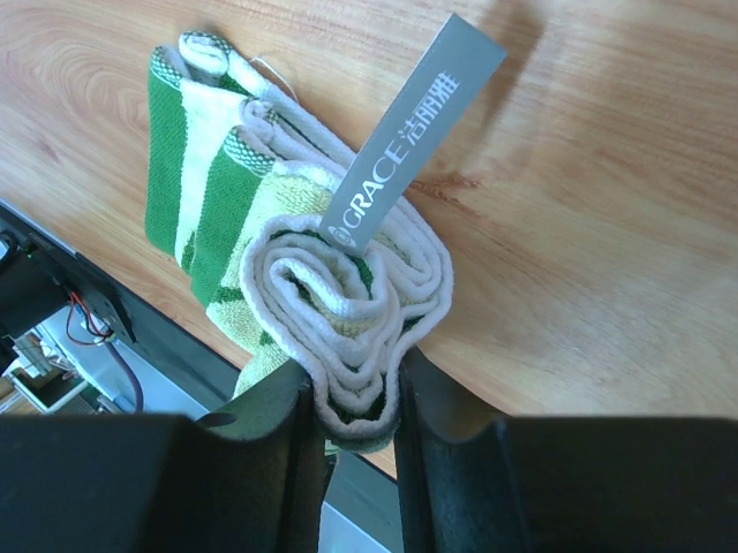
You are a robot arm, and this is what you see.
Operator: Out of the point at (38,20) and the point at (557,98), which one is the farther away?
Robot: the point at (38,20)
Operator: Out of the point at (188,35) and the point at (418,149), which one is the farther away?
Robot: the point at (188,35)
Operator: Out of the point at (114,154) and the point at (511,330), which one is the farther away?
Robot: the point at (114,154)
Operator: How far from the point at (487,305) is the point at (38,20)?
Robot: 20.9cm
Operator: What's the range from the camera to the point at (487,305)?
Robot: 13.1cm
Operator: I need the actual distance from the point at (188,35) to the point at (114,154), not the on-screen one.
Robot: 11.5cm
